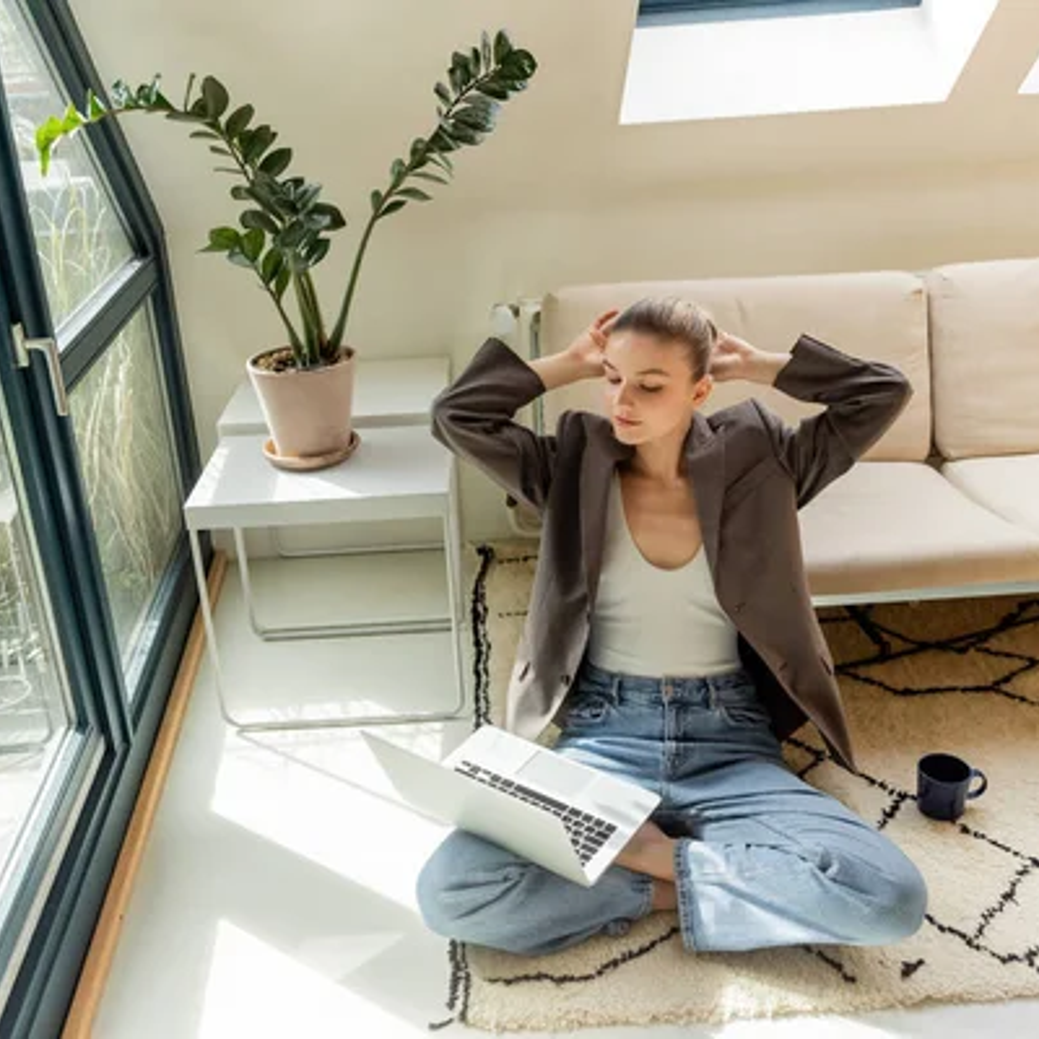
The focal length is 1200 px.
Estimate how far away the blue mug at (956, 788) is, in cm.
200.0
